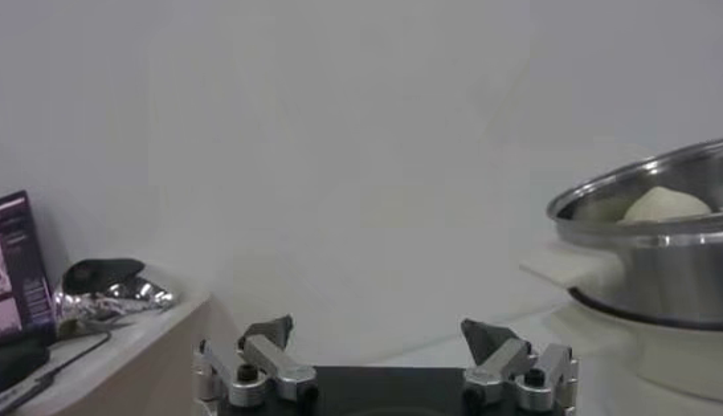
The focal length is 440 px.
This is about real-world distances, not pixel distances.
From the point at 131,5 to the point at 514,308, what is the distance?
0.81 meters

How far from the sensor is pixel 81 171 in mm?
764

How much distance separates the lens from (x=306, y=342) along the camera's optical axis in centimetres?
75.5

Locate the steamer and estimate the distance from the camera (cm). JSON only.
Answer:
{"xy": [678, 240], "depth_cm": 27.1}

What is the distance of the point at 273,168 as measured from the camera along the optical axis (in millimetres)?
729

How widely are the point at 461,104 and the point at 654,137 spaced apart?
0.30 m

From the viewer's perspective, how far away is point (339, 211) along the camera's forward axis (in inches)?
28.58

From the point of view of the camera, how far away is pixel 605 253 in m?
0.32

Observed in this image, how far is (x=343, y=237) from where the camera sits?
73.0cm

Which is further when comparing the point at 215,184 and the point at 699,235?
the point at 215,184

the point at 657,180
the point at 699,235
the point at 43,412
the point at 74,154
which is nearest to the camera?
the point at 699,235

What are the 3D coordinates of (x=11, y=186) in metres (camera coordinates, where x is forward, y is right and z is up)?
(0.782, -0.634, 0.040)

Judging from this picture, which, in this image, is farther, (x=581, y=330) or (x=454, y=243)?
(x=454, y=243)

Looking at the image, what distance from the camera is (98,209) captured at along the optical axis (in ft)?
2.52

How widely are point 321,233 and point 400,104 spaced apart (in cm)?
24.8

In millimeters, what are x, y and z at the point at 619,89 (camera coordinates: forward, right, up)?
(667, 395, 181)

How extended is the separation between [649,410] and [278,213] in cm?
56.3

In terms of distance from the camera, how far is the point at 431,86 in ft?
2.27
